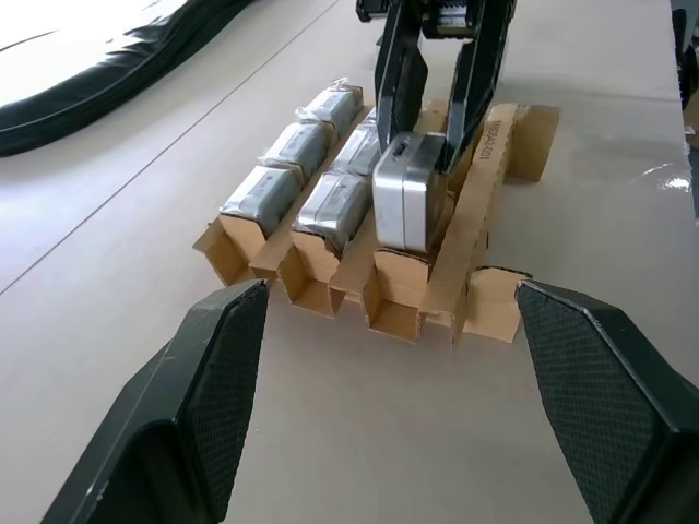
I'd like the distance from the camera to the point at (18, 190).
341 mm
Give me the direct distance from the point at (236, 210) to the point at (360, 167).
71 mm
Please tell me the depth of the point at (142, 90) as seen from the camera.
441 mm
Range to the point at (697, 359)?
193 mm
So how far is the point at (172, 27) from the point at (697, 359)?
539 mm
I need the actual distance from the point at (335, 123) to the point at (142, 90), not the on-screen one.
277 mm
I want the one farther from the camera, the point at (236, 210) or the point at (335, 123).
the point at (335, 123)
